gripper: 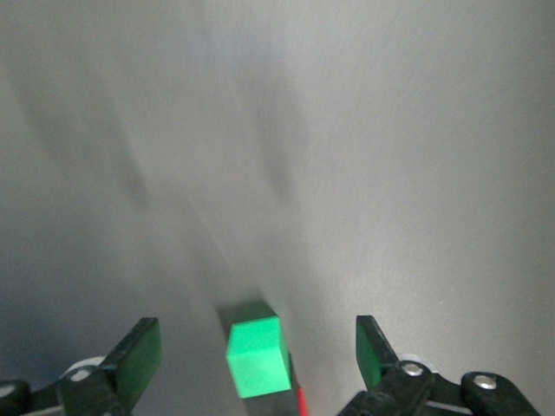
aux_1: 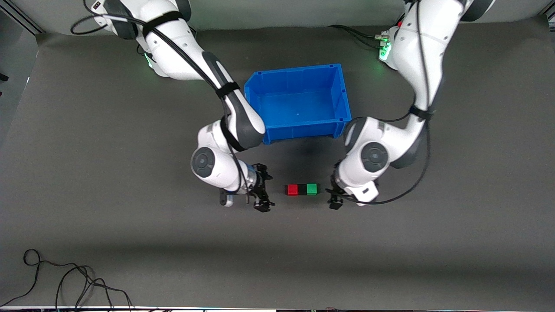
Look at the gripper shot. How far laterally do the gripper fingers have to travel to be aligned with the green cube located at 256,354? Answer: 4 mm to the left.
